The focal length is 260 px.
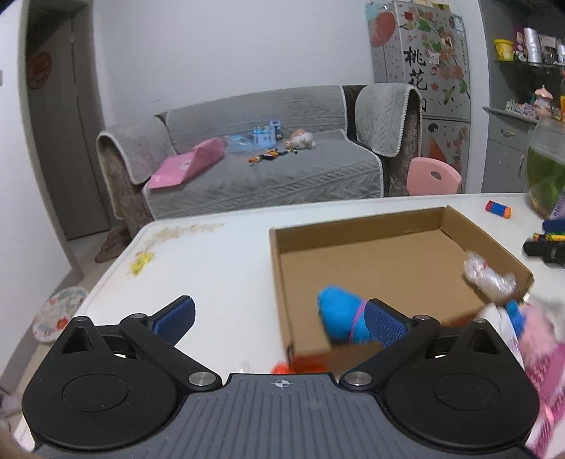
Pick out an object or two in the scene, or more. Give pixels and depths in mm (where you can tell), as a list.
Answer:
- pink band (356, 318)
- shallow cardboard box (370, 225): 417 mm
- red-blue-orange block toy (498, 208): 459 mm

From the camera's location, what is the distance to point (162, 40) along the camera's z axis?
1.306 meters

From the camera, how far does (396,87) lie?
97.7 centimetres

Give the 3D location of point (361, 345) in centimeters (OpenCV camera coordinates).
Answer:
(7.0, 9.2, 21.3)

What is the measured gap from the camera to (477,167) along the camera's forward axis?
123.6 centimetres

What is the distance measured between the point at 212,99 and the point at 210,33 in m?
0.504

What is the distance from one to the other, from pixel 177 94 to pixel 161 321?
6.231ft

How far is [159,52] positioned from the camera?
135.0 centimetres

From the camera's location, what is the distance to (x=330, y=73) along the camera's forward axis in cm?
150.1

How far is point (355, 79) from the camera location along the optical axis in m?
1.523

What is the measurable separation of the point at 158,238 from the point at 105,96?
5.895 feet

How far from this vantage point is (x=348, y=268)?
37.5 centimetres

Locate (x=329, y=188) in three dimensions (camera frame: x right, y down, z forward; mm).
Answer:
(215, -240, 1179)

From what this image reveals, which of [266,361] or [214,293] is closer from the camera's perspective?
[266,361]

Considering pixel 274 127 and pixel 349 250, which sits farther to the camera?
pixel 274 127

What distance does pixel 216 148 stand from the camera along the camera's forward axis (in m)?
1.251

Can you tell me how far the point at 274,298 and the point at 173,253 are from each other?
0.771 feet
